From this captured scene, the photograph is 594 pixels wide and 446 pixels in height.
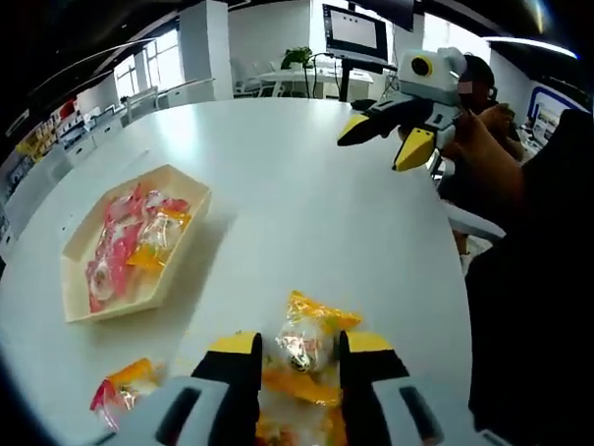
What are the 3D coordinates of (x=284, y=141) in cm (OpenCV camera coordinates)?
(-2.2, -13.6, 33.1)

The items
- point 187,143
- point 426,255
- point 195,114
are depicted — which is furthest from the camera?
point 195,114

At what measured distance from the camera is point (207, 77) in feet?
9.048

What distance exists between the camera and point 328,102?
0.572 m

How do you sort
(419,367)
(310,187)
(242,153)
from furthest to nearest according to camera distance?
1. (242,153)
2. (310,187)
3. (419,367)

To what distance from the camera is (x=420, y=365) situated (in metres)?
0.098

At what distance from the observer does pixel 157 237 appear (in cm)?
15.0

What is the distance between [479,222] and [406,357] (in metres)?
0.407

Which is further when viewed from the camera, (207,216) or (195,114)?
(195,114)

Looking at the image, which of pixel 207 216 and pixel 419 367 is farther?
pixel 207 216

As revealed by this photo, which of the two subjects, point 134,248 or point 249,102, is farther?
point 249,102

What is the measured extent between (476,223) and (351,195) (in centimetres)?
34.1

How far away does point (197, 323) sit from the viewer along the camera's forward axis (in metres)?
0.124

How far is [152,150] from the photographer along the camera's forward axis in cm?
36.3

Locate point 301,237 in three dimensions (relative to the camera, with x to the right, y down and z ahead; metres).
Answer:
(0.004, 0.012, 0.182)

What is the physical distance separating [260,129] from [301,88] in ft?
7.059

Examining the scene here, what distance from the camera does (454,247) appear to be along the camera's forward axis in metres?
0.170

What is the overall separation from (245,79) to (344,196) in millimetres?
2800

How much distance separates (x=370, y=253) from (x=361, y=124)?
133 mm

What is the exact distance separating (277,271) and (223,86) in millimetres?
4143

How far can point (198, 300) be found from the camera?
13.8 cm

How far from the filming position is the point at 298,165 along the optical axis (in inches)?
10.69

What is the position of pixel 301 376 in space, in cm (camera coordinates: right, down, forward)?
(0.2, 8.4, 9.1)
